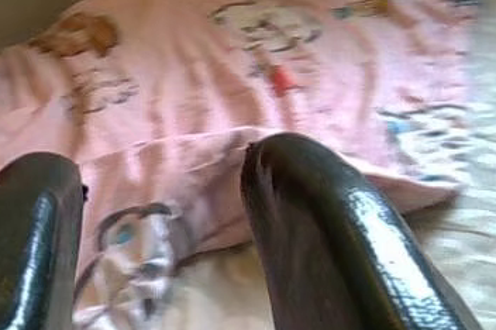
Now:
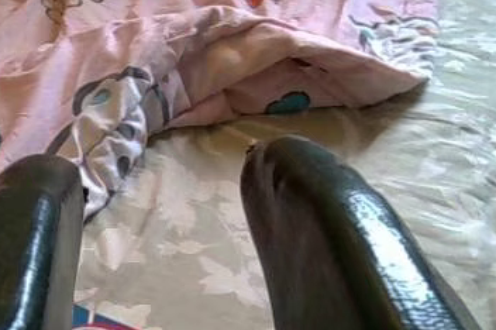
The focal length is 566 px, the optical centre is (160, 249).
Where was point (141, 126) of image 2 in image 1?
[165, 261]
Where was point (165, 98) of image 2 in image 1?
[190, 226]
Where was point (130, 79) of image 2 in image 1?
[153, 217]
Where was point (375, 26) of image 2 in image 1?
[404, 116]
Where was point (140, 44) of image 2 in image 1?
[163, 175]
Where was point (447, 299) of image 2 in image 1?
on the gripper
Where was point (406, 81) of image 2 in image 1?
[440, 194]
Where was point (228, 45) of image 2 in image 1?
hidden
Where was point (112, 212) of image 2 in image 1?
out of view
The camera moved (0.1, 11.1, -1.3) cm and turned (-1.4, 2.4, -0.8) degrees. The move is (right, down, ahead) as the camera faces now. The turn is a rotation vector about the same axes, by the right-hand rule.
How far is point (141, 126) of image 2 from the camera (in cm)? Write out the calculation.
In image 1: (165, 261)
Lens distortion: small
Corrected for the turn = (165, 261) rotated by (1.4, -2.4, 0.8) degrees = (141, 247)
Shift in y = 247 - 126 = 121 px
Pixels from centre = 247 - 249 = -2 px
Depth = (focal length × move down - pixels from centre × move ahead) / shift = (566 × 11.1 - (-2) × (-1.3)) / 121 = (6282.6 - 2.6) / 121 = 6280 / 121 = 51.9 cm
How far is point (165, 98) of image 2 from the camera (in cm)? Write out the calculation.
In image 1: (190, 226)
Lens distortion: small
Corrected for the turn = (190, 226) rotated by (1.4, -2.4, 0.8) degrees = (167, 212)
Shift in y = 212 - 98 = 114 px
Pixels from centre = 212 - 249 = -37 px
Depth = (focal length × move down - pixels from centre × move ahead) / shift = (566 × 11.1 - (-37) × (-1.3)) / 114 = (6282.6 - 48.1) / 114 = 6234.5 / 114 = 54.7 cm
